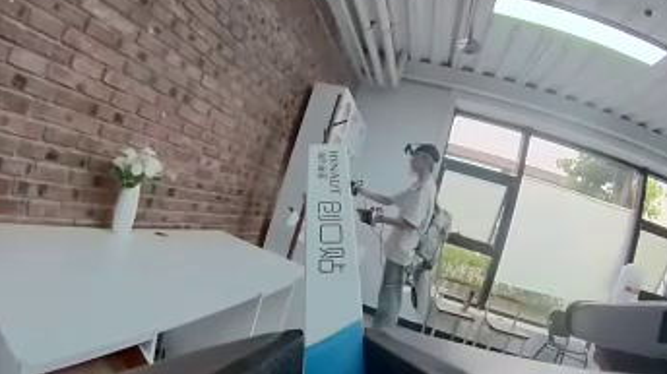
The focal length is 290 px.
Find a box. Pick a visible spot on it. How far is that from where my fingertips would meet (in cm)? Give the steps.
Where the fingertips would meet: pixel (352, 322), depth ≈ 11.0 cm
Box: pixel (330, 293), depth ≈ 10.5 cm
Forward = object depth - fingertip depth = 10.5 - 11.0 = -0.5 cm
Right of the fingertips ≈ -0.8 cm
Down from the fingertips ≈ -1.4 cm
Distance = √(forward² + right² + down²) = √((-0.5)² + (-0.8)² + (-1.4)²) = 1.7 cm
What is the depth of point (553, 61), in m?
2.335
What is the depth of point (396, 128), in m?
3.259
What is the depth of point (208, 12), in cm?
110.7
